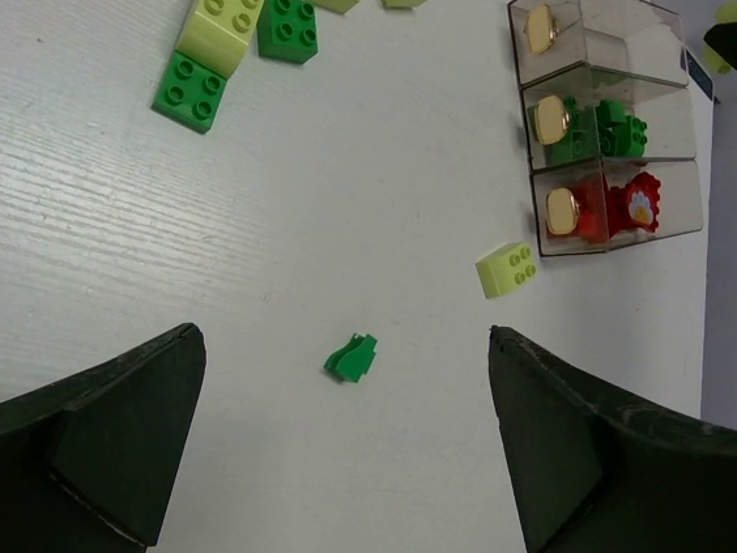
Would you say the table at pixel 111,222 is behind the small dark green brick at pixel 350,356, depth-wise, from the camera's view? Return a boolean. False
